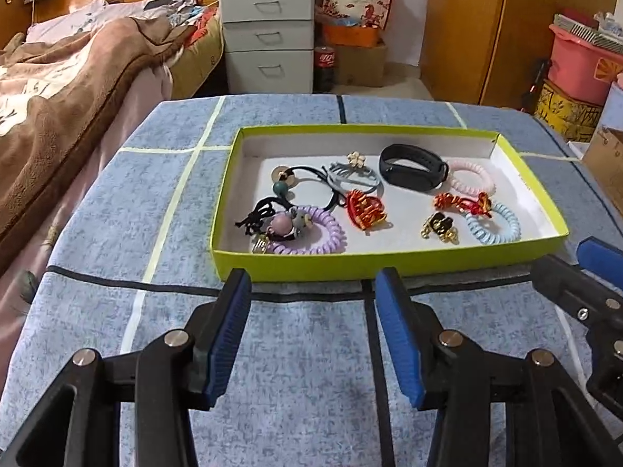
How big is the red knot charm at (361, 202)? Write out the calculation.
Real span: about 3.4 cm
Edges: (354, 189), (374, 226)
Span in the image = sqrt((374 - 354)^2 + (226 - 189)^2) = 42 px
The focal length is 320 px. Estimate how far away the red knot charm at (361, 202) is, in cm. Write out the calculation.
Depth = focal length * real span / span in the image = 320 * 3.4 / 42 = 25.9 cm
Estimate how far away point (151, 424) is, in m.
0.046
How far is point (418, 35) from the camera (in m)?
1.617
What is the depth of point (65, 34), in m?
1.155
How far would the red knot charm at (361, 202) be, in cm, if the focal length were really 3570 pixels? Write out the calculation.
Depth = focal length * real span / span in the image = 3570 * 3.4 / 42 = 289.0 cm
